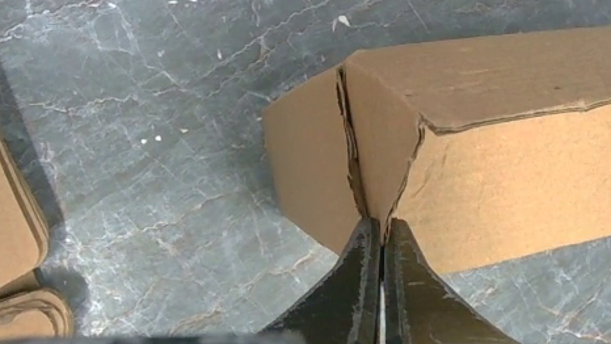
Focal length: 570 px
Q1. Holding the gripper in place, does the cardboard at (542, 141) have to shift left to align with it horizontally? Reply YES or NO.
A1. YES

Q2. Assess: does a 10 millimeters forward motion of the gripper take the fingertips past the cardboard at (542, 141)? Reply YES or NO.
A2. NO

